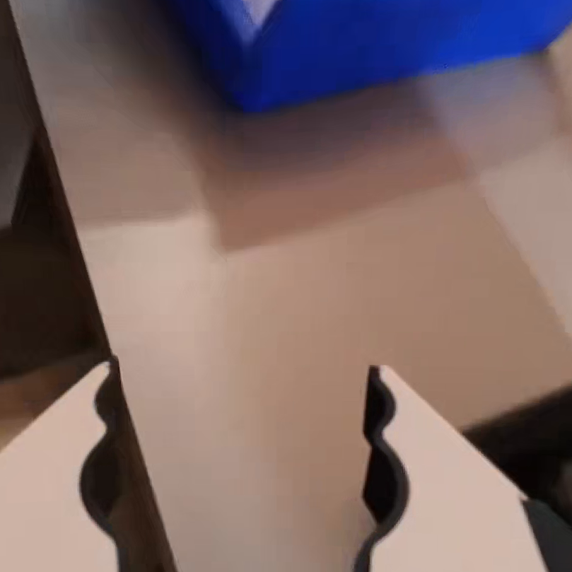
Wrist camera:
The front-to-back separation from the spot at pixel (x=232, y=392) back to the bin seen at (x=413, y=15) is 8.1 cm.
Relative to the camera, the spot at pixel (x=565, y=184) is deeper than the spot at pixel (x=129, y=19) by 6.1 cm.
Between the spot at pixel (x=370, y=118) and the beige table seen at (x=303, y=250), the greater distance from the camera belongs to the spot at pixel (x=370, y=118).
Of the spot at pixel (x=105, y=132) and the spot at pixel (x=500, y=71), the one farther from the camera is the spot at pixel (x=500, y=71).
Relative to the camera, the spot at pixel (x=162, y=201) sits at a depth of 30.2 cm.
